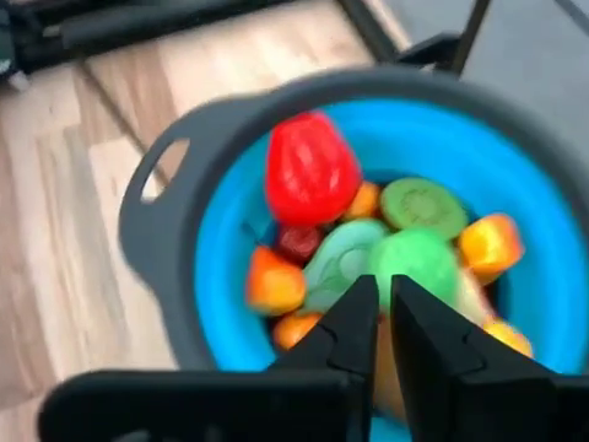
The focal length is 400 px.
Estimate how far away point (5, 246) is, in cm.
29.7
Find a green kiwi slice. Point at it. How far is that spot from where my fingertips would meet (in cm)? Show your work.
Where the fingertips would meet: at (385, 291), depth ≈ 10.9 cm
Green kiwi slice: at (421, 204), depth ≈ 22.9 cm
Ahead = object depth − fingertip depth = 22.9 − 10.9 = 12.0 cm
Right of the fingertips ≈ 3.2 cm
Down from the fingertips ≈ -2.9 cm
Distance = √(ahead² + right² + down²) = √(12.0² + 3.2² + (-2.9)²) = 12.8 cm
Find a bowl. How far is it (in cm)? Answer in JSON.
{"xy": [428, 128], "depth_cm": 22.7}
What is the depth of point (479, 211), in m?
0.233
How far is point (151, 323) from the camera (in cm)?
27.7
